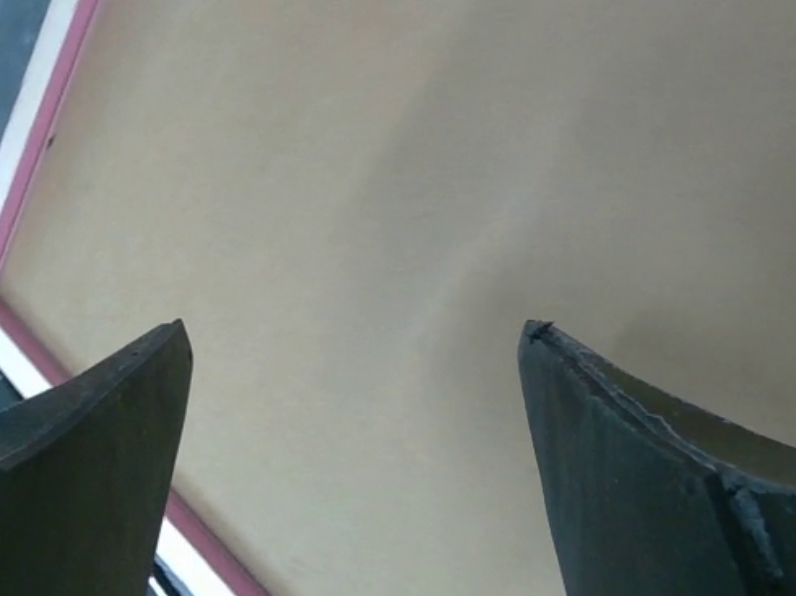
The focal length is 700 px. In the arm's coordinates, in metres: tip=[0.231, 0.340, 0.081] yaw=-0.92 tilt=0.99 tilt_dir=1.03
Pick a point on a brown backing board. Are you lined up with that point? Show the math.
Brown backing board: pixel (639, 103)
Spot straight below the gripper: (471, 315)
Error right in the image ≈ 0.049 m
Error up in the image ≈ 0.058 m
Image right, in the arm's axes = (cos(yaw), sin(yaw)) = (cos(-0.92), sin(-0.92)) = (0.606, -0.796)
Image up, in the arm's axes = (-sin(yaw), cos(yaw)) = (0.796, 0.606)
Move = error right * image right + error up * image up = 0.049 * (0.606, -0.796) + 0.058 * (0.796, 0.606) = (0.076, -0.004) m
Goal = tip + move = (0.231, 0.340) + (0.076, -0.004) = (0.307, 0.336) m
Length of the move = sqrt(0.076^2 + (-0.004)^2) = 0.076 m
Lined up (within 0.02 m)? 0.076 >= 0.02, so no
